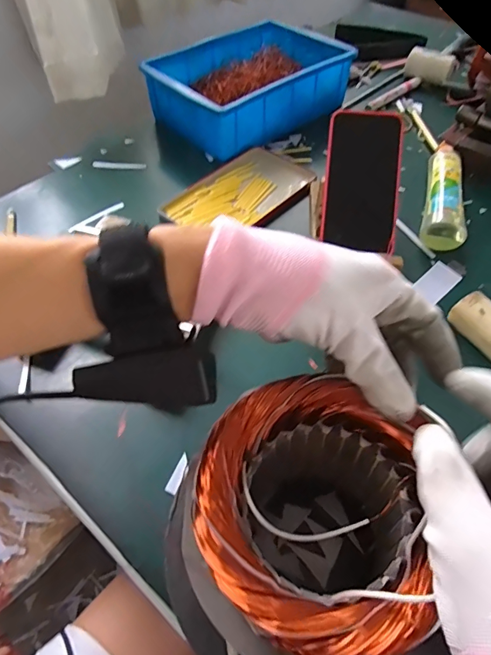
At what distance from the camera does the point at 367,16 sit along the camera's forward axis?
3.384 feet

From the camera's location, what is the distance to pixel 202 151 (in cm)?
64.6

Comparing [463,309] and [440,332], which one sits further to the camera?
[463,309]

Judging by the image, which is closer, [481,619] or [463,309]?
[481,619]

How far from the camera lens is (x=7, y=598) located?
704 millimetres

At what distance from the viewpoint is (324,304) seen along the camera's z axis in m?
0.206

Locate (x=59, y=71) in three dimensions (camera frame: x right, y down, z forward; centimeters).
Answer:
(-26.1, -35.9, 59.9)

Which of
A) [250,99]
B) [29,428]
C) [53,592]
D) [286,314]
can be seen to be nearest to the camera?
[286,314]

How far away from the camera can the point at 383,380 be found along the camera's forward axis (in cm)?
21.3

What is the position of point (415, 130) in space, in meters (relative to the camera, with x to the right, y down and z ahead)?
(0.266, -0.307, 0.669)

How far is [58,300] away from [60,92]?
55.9 cm

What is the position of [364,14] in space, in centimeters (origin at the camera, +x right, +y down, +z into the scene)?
(28.8, -75.9, 104.0)

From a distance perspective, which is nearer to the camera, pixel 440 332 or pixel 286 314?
pixel 286 314

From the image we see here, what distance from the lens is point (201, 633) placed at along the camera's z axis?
11.12 inches

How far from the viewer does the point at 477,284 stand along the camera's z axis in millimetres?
476

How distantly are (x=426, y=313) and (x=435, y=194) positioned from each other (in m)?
0.353

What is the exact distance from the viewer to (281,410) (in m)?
0.236

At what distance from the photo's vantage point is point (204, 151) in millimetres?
643

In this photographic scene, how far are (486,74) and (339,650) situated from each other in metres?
0.659

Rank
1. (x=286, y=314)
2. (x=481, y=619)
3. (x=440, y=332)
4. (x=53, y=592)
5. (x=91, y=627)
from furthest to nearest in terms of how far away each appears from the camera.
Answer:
1. (x=53, y=592)
2. (x=91, y=627)
3. (x=440, y=332)
4. (x=286, y=314)
5. (x=481, y=619)

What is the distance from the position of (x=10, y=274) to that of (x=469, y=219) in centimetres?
53.5

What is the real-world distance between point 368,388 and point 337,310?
0.045m

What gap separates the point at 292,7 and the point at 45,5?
3.233 feet
